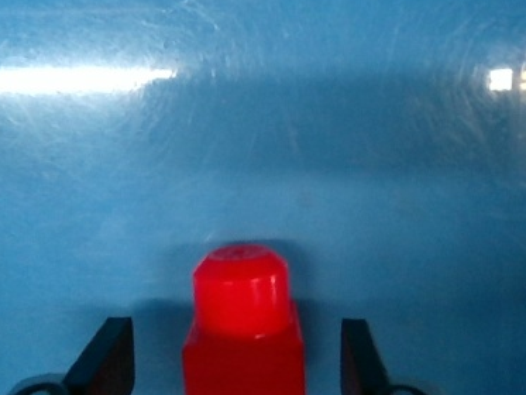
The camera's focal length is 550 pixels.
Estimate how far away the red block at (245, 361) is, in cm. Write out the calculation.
Actual size ≈ 3.2 cm
Endpoints: (182, 365), (303, 359)
Size in the image = √((303 − 182)² + (365 − 359)²) = 121 px
Distance = focal length × actual size ÷ size in the image = 550 × 3.2 ÷ 121 = 14.5 cm
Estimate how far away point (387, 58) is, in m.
0.162
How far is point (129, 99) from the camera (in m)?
0.161
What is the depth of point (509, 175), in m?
0.166
